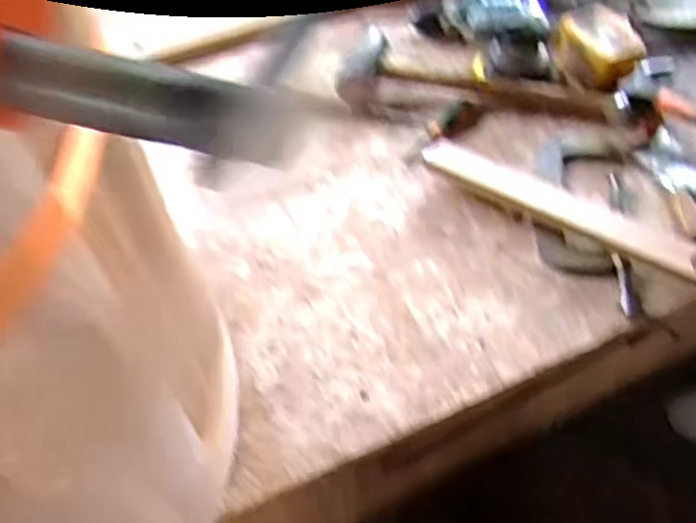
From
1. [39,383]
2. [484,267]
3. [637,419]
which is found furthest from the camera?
[637,419]

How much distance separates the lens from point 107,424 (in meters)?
0.411

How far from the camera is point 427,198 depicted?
0.822 m

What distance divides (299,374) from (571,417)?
884 millimetres

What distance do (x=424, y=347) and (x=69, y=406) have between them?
41.9 centimetres

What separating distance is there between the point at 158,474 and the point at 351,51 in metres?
0.647

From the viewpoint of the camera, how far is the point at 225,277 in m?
0.772

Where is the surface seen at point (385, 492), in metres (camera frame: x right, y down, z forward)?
(0.069, 0.421, 1.233)

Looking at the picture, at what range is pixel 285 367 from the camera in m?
0.712

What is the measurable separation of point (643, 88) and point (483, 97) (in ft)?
0.629

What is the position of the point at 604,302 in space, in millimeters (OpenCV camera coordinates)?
(268, 43, 709)

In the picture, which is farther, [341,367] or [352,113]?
[352,113]

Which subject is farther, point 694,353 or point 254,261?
point 694,353

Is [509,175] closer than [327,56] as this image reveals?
Yes

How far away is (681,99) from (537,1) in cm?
22.9

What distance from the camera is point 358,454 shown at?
657 millimetres

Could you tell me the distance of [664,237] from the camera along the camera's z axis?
29.11 inches

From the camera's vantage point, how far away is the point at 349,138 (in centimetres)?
87.7

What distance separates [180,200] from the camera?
79.9 centimetres

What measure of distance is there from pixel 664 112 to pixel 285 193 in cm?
48.6

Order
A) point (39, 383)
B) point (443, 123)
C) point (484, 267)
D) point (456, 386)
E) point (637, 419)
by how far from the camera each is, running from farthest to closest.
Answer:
point (637, 419) → point (443, 123) → point (484, 267) → point (456, 386) → point (39, 383)

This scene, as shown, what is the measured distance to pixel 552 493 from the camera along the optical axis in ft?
4.469

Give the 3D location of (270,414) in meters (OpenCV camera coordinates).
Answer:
(-0.078, 0.154, 0.679)
